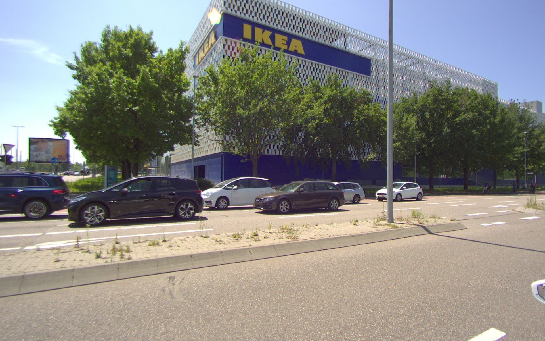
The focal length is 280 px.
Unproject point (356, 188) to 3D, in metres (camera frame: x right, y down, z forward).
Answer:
(5.58, 1.04, 19.06)

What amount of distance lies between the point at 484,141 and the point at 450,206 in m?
38.2

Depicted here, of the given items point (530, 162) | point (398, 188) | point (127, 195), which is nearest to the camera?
point (127, 195)

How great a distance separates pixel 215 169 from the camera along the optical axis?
42.3 meters

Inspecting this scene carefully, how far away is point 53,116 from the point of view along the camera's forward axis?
2254 centimetres

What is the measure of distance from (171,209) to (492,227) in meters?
10.0

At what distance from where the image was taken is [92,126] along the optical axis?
2321 centimetres

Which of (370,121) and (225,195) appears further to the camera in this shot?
(370,121)

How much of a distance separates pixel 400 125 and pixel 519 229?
1180 inches

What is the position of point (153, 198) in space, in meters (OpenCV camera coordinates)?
(-4.05, 0.84, 9.33)

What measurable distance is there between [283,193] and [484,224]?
6951mm

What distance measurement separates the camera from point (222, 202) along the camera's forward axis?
14.0 m

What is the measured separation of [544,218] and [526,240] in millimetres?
5218

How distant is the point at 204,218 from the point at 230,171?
3216 cm

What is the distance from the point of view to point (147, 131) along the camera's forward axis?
2537cm

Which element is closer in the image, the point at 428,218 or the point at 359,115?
the point at 428,218

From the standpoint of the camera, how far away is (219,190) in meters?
14.0

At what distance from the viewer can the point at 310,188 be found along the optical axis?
42.8ft

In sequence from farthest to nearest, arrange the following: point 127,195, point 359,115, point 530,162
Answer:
point 530,162 > point 359,115 > point 127,195

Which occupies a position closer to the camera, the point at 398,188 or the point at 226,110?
the point at 398,188

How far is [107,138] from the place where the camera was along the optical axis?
2595 cm

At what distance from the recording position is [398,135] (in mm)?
35685

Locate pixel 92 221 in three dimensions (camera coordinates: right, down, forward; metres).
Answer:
(-5.55, 1.44, 8.53)
